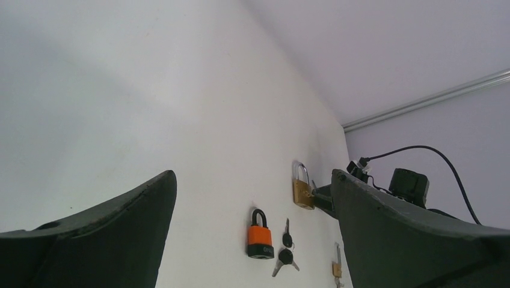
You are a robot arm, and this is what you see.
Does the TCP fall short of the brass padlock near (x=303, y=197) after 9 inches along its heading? No.
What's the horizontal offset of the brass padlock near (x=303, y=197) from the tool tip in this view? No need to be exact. Right: 4 inches.
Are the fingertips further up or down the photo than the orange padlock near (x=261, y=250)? Up.
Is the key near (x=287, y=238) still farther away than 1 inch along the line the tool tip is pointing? Yes.
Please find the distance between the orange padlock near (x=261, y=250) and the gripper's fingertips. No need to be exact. Approx. 10 inches.
